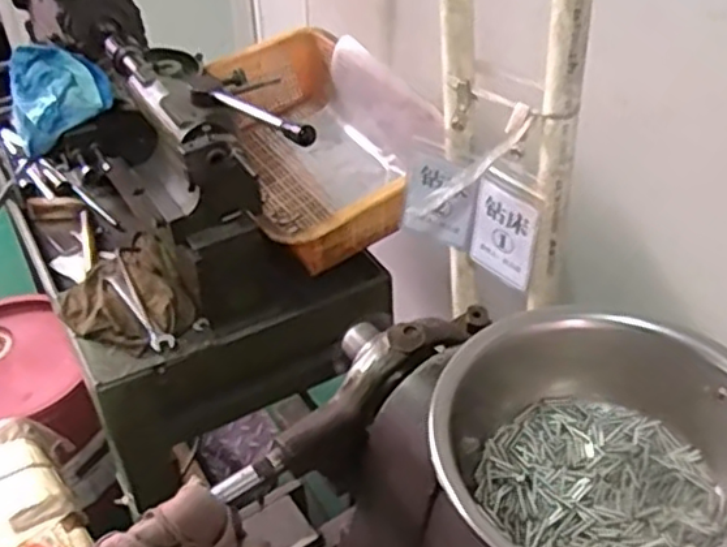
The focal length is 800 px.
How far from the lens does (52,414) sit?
1.297m

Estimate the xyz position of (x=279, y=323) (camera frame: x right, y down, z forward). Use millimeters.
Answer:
(-99, 59, 927)

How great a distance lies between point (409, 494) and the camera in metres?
0.507

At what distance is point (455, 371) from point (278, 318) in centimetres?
52.4

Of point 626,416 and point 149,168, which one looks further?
point 149,168

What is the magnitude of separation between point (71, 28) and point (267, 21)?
2.349 ft

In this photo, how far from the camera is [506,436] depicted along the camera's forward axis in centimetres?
46.1

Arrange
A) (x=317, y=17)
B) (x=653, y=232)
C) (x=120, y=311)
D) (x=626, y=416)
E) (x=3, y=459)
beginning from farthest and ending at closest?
(x=317, y=17) > (x=653, y=232) > (x=120, y=311) > (x=3, y=459) > (x=626, y=416)

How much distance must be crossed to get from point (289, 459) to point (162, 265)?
46.7 cm

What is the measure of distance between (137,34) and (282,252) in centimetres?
39.6

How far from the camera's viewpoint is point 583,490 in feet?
1.422

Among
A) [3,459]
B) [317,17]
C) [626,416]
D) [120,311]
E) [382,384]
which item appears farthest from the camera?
[317,17]

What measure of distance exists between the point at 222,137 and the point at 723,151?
519mm

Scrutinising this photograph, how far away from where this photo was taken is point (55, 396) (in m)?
1.295

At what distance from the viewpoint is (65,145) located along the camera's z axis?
92.3 centimetres

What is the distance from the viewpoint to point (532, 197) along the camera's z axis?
0.620 m

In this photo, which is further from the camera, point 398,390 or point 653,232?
point 653,232

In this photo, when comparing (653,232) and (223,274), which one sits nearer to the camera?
(223,274)

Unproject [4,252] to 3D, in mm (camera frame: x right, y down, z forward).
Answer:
(-947, -57, 2066)

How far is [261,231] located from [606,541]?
567 millimetres

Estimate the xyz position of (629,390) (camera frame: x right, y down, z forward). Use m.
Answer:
(0.150, 0.066, 0.454)

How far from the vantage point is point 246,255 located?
892mm

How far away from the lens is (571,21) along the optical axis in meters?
0.523
